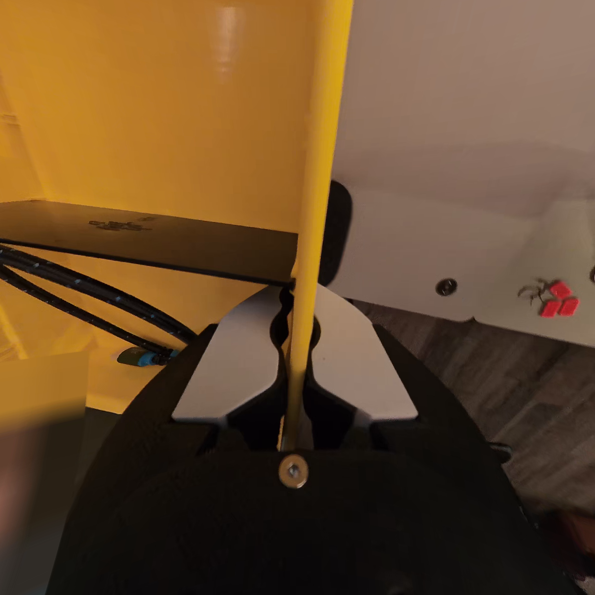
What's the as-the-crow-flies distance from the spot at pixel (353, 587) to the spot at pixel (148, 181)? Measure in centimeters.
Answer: Around 20 cm
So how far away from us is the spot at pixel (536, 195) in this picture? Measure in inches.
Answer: Around 14 in
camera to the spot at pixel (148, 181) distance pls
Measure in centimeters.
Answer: Around 16 cm
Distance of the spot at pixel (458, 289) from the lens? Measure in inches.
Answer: Around 18 in
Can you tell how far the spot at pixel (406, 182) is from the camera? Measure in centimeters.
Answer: Around 37 cm
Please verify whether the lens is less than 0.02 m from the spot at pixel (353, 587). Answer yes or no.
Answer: No
